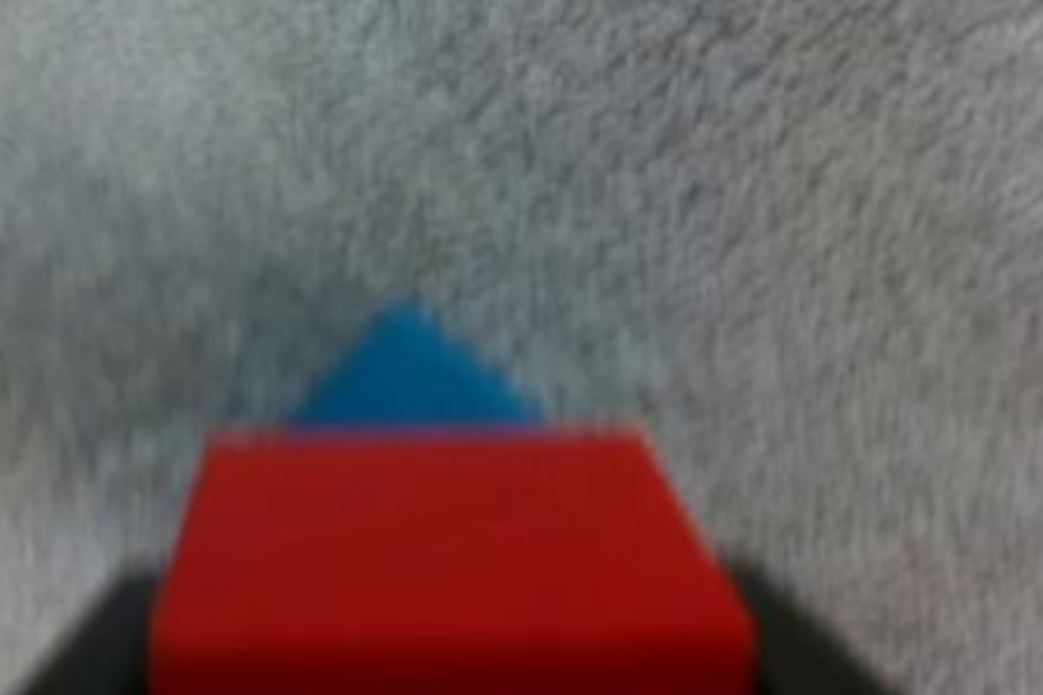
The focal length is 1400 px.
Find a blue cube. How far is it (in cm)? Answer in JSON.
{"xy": [400, 379], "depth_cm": 18.4}
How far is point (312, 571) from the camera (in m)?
0.106
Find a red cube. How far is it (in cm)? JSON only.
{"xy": [451, 626], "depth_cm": 9.8}
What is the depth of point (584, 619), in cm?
9.9
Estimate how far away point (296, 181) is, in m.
0.184
